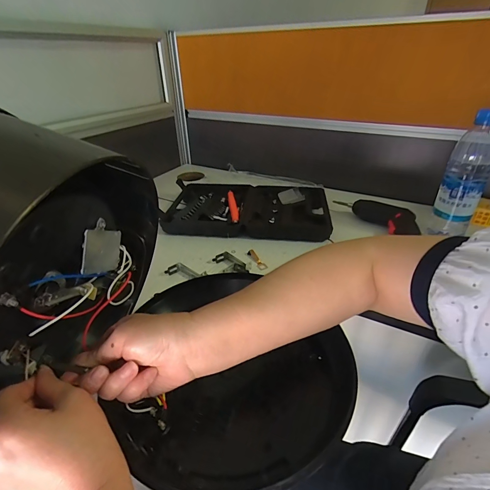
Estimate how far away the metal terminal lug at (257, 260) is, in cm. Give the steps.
Edge pixels: (248, 250), (265, 269)
Physical size ≈ 4.4 cm
Size in the image = √((265 - 248)² + (269 - 250)²) = 25 px
Focal length ≈ 300 px
Depth = focal length · physical size / size in the image = 300 · 4.4 / 25 = 52.8 cm
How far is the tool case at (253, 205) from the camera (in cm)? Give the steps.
Edge pixels: (160, 211), (331, 219)
Physical size ≈ 37.6 cm
Size in the image = √((331 - 160)² + (219 - 211)²) = 171 px
Depth = focal length · physical size / size in the image = 300 · 37.6 / 171 = 66.0 cm
